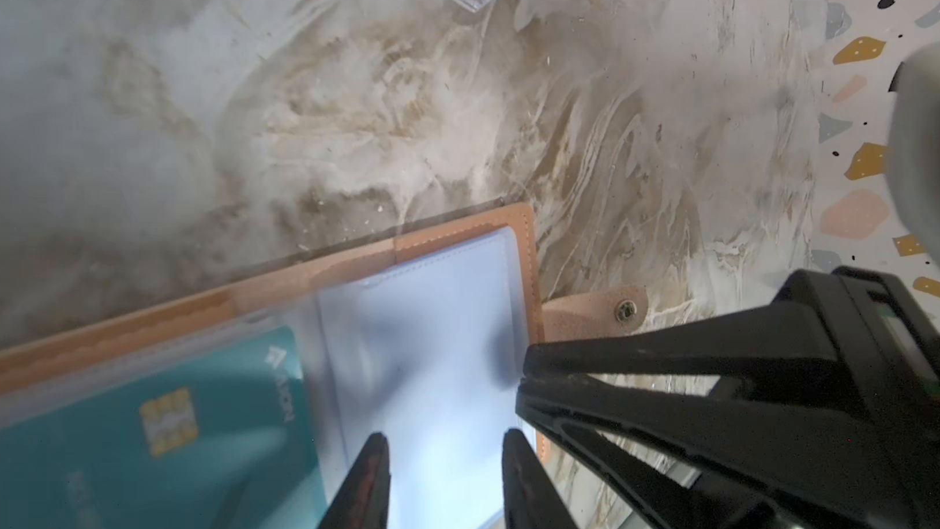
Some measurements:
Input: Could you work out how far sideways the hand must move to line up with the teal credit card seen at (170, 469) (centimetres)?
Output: left by 5.5cm
